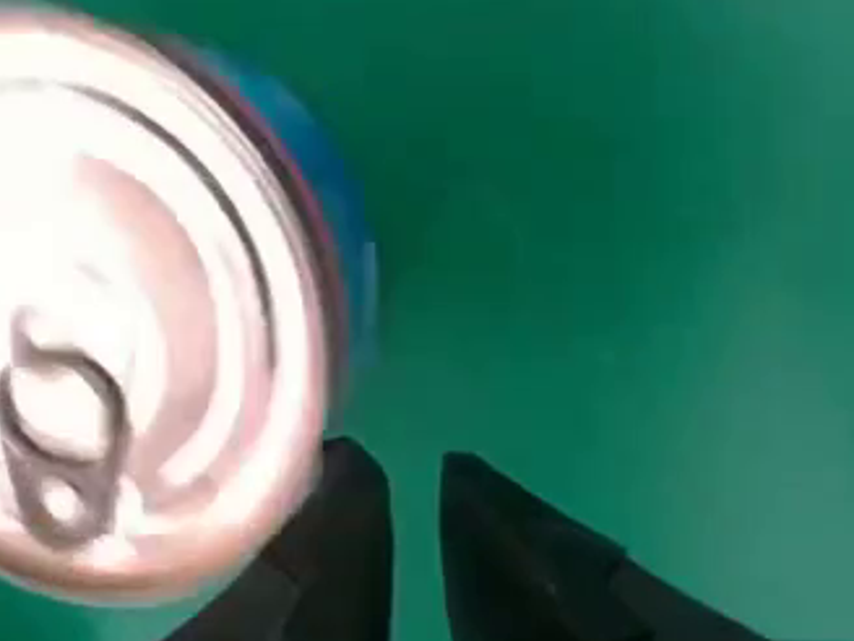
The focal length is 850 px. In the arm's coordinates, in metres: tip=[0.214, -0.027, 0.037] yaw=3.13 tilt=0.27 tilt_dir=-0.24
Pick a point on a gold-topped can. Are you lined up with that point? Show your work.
Gold-topped can: pixel (66, 295)
Going straight down, the gripper lands at: (465, 371)
Gap right in the picture ≈ -0.050 m
Gap up in the picture ≈ 0.021 m
Picture right, in the arm's axes = (cos(yaw), sin(yaw)) = (cos(3.13), sin(3.13)) = (-1.000, 0.012)
Picture up, in the arm's axes = (-sin(yaw), cos(yaw)) = (-0.012, -1.000)
Move = gap right × picture right + gap up × picture up = -0.050 × (-1.000, 0.012) + 0.021 × (-0.012, -1.000) = (0.050, -0.022) m
New position = tip + move = (0.214, -0.027) + (0.050, -0.022) = (0.264, -0.049) m
Length of the move = √(0.050² + (-0.022)²) = 0.055 m
Lined up (within 0.02 m)? 0.055 ≥ 0.02, so no
